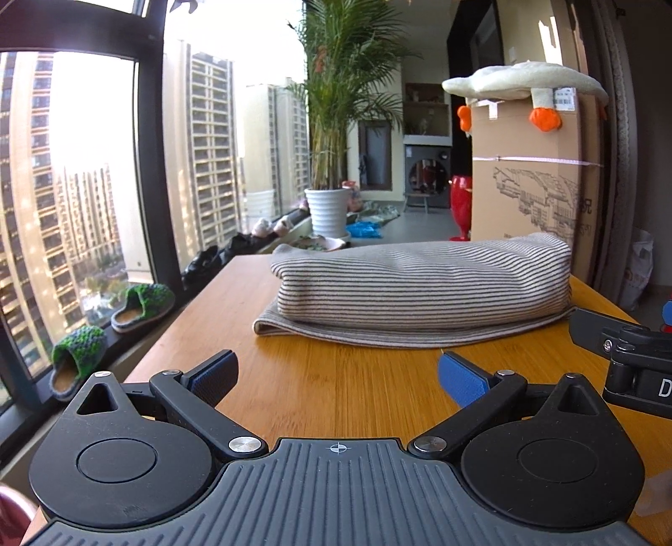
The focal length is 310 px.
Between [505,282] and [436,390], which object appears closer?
[436,390]

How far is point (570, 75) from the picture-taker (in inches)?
20.03

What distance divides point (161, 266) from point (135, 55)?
2.529ft

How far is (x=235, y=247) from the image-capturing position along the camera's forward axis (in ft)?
4.754

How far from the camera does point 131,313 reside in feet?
2.730

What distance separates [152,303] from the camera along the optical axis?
2.836ft

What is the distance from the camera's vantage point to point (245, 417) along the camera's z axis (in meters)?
0.191

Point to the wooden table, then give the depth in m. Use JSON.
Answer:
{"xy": [336, 391], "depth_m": 0.216}

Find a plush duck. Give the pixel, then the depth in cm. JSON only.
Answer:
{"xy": [525, 84], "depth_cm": 59.6}

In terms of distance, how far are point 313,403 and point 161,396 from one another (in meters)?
0.142

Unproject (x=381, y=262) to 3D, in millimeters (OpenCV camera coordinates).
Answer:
(40, -14, 280)

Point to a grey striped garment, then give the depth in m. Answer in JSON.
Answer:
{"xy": [420, 290], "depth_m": 0.258}

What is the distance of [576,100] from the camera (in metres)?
0.520

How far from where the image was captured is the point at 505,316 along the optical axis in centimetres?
25.3

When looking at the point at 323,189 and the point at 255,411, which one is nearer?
the point at 255,411

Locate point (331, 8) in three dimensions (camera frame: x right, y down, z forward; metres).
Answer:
(-0.040, -1.918, 1.630)

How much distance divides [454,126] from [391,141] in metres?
0.871

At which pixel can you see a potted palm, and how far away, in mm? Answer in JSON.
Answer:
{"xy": [332, 210], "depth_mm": 2151}

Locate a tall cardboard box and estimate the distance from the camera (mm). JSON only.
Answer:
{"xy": [534, 185], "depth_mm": 752}

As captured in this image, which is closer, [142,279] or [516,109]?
[516,109]

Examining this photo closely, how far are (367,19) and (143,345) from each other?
2.341 metres

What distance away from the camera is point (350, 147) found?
3.919m
